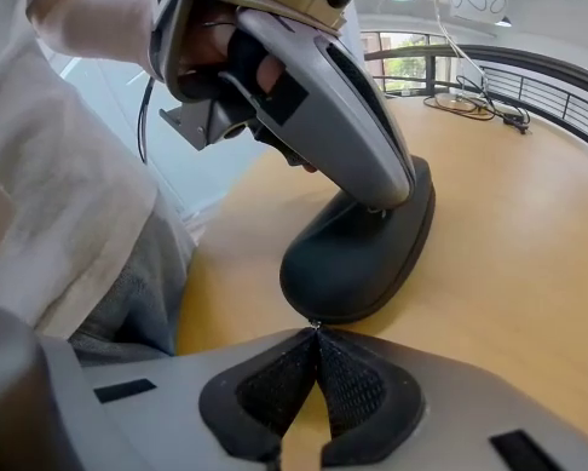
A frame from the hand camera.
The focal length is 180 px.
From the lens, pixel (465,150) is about 8 inches away.
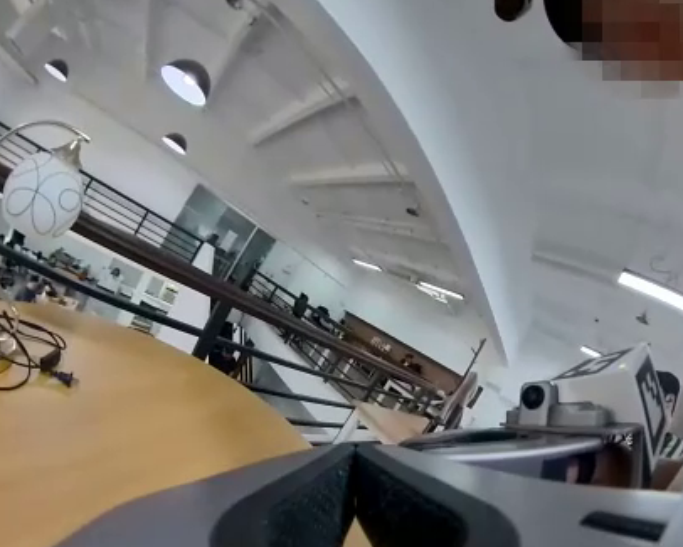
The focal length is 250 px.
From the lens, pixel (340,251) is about 276 inches away.
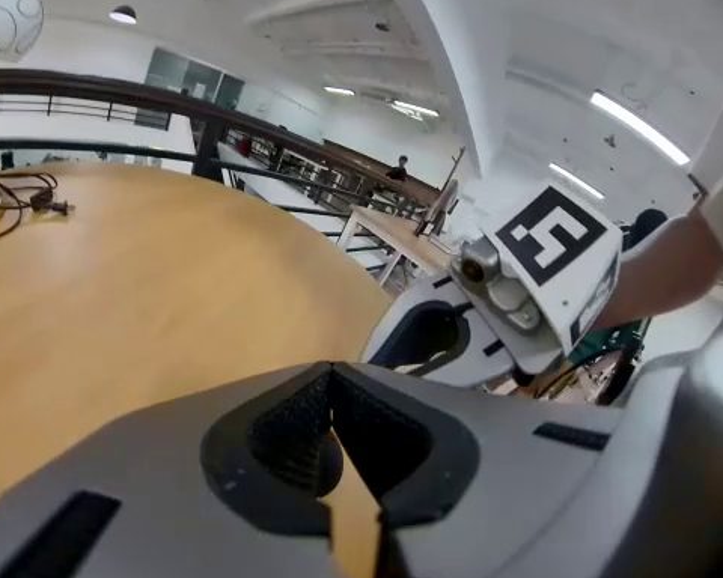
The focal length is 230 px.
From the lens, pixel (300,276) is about 17 inches away.
